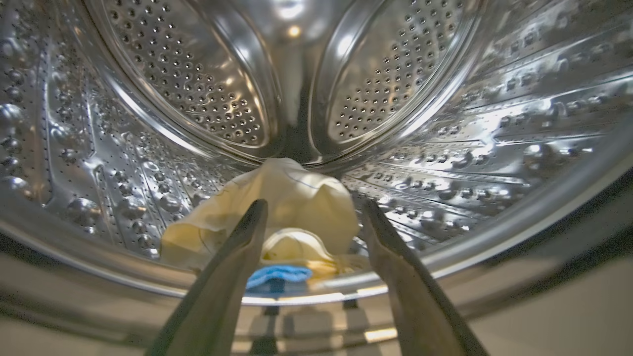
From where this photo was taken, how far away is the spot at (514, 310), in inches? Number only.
4.7

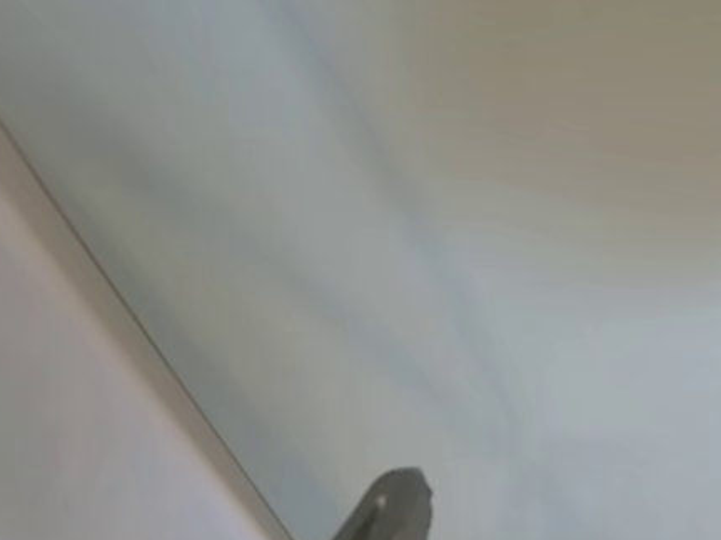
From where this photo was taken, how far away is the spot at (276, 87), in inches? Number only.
6.7

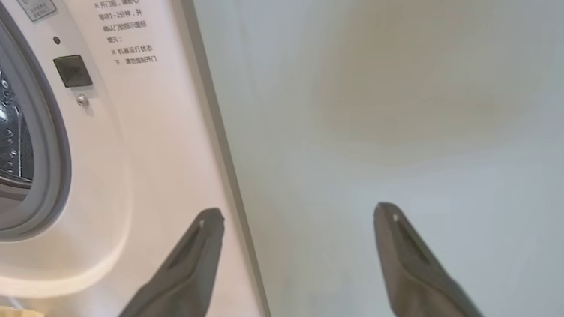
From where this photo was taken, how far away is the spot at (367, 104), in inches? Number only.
8.9

